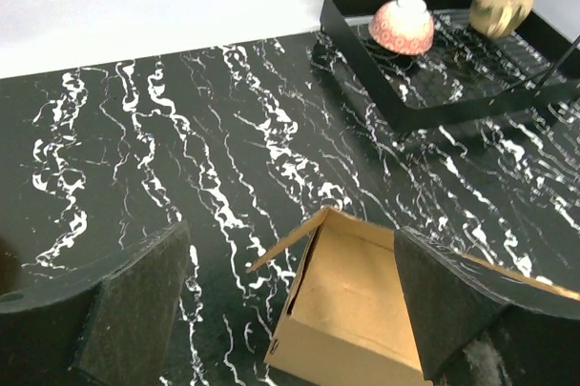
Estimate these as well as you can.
What's the depth to the box seen at (393, 314)? ~20.2 cm
sideways offset the cardboard seen at (344, 335) vs gripper right: 2.6 cm
What lateral correction lines the TCP up with the box seen at (393, 314)? right: 5.4 cm
